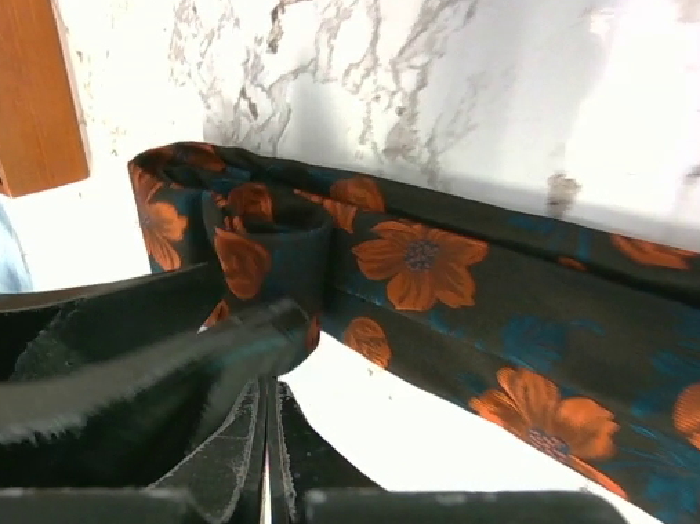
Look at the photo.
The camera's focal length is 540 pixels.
**Question:** the orange flower at (423, 259), width
**Answer:** 28 millimetres

**Question:** Tell which is farther away: the orange flower at (423, 259) or the marble at (528, 98).
**Answer:** the orange flower

